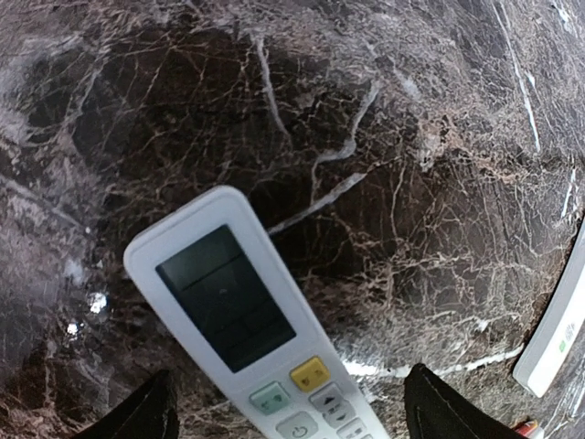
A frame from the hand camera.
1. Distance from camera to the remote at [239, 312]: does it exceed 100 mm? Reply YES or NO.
NO.
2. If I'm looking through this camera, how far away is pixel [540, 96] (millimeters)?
Around 130 mm.
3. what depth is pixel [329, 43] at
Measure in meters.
Somewhere near 0.095 m.
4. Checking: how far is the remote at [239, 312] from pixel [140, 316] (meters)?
Looks like 0.037 m.
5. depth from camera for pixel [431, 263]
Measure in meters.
The camera is 0.117 m from pixel [431, 263].
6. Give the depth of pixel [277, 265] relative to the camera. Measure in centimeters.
Looks like 8.0 cm.
